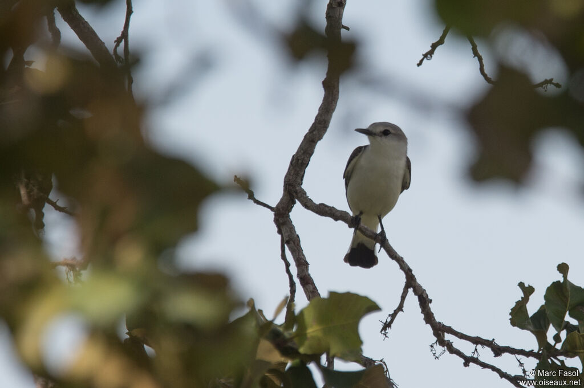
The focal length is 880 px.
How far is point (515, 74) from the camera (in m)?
0.404
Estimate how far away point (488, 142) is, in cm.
40.4
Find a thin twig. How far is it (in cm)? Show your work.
Pixel: (421, 294)
Edge pixels: (300, 187), (517, 383)
Apparent size = sqrt((517 - 300)^2 + (383 - 187)^2) = 292 px
True size: about 23.1 cm
Depth = focal length * true size / apparent size = 880 * 23.1 / 292 = 69.6 cm
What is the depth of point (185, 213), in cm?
41.0
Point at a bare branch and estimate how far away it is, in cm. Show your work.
Pixel: (290, 280)
Edge pixels: (282, 236), (292, 315)
Apparent size = sqrt((292 - 282)^2 + (315 - 236)^2) = 80 px
True size: about 6.4 cm
Depth = focal length * true size / apparent size = 880 * 6.4 / 80 = 70.4 cm
